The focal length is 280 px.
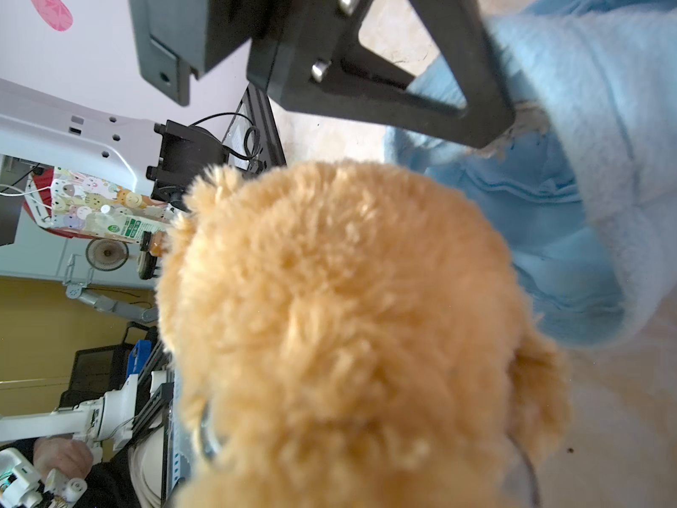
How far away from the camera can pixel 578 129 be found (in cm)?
7.6

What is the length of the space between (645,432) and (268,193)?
0.583 feet

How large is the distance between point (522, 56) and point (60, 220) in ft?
2.948

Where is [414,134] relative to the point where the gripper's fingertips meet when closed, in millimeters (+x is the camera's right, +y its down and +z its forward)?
(34, -92, 18)

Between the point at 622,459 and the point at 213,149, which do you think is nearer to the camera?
the point at 622,459

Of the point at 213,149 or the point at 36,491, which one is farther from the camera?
the point at 36,491

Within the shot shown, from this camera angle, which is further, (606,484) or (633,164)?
(606,484)

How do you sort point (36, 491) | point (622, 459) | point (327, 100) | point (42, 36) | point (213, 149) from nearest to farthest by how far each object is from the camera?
1. point (327, 100)
2. point (622, 459)
3. point (213, 149)
4. point (42, 36)
5. point (36, 491)

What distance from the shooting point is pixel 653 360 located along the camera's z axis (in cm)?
12.7

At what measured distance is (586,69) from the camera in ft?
0.232

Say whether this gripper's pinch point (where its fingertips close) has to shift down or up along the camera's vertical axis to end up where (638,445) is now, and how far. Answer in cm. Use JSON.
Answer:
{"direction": "down", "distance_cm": 2.9}

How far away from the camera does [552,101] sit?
7.5 centimetres

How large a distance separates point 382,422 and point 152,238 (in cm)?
69.9

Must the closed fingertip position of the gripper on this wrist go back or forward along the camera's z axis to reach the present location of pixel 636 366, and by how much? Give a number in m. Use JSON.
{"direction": "forward", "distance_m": 0.034}

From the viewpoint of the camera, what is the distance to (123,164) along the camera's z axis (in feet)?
0.868

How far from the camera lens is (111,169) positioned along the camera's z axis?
26.5 centimetres

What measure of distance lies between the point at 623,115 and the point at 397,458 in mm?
92

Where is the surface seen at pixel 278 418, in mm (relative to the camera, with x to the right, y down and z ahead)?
(-9, 22, 42)

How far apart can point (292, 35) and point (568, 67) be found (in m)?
0.075

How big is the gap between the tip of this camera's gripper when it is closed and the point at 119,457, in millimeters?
1006

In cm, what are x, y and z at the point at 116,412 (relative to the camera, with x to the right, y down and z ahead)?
(-58.5, 38.8, 74.9)

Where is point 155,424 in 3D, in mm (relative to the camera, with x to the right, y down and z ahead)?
(-435, 380, 683)

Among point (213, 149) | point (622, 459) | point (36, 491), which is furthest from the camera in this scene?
point (36, 491)

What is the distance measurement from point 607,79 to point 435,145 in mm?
52

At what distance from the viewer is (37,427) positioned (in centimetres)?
66.9

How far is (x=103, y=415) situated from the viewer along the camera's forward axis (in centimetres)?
74.1

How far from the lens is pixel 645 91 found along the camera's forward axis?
0.230ft
